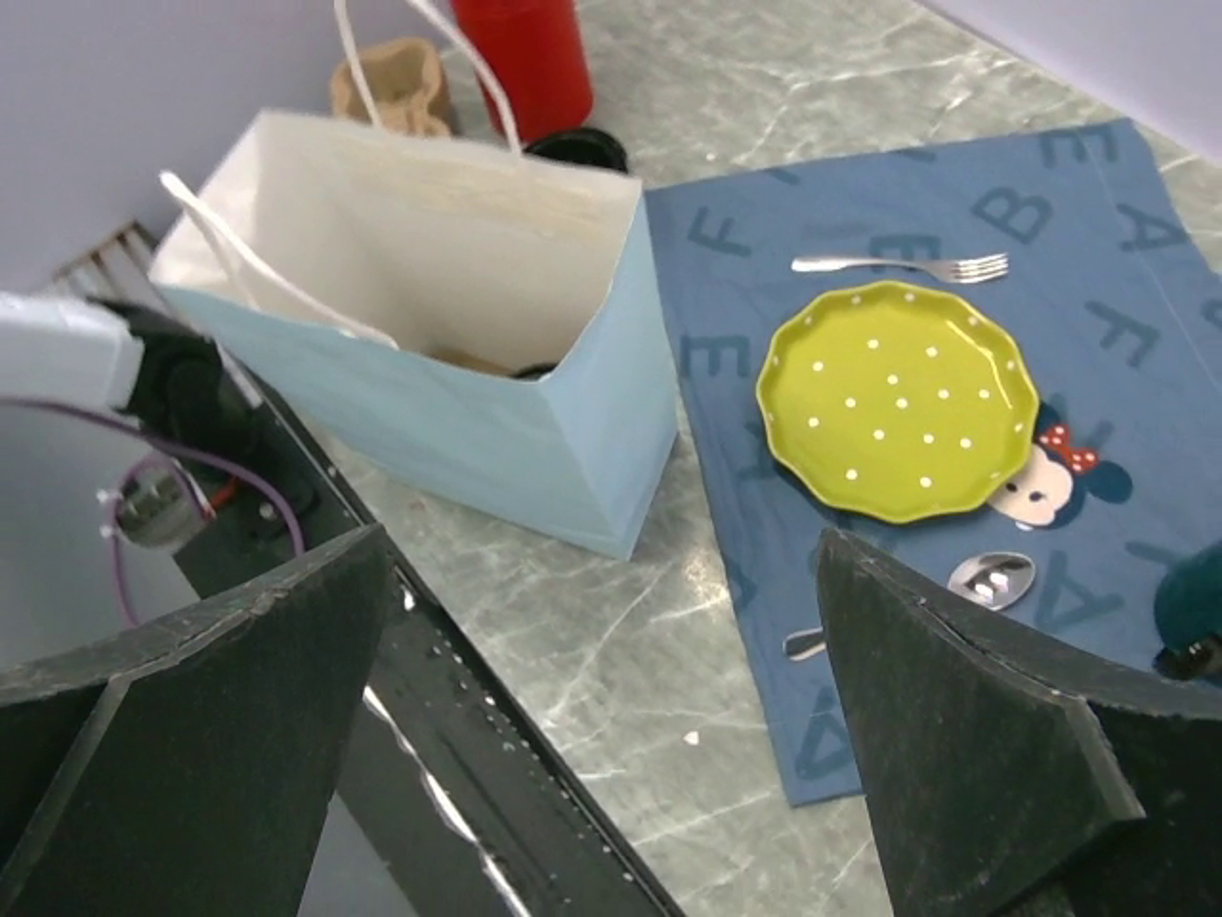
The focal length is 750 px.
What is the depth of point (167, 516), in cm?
59.9
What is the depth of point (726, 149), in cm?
69.1
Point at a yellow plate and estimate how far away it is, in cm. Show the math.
Pixel: (898, 400)
Endpoints: (765, 366), (1031, 437)
Size in the image = √((1031 − 765)² + (437 − 366)²) = 275 px
Physical size ≈ 19.3 cm
Distance = focal length × physical size ÷ size in the image = 750 × 19.3 ÷ 275 = 52.6 cm
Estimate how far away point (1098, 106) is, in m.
0.658
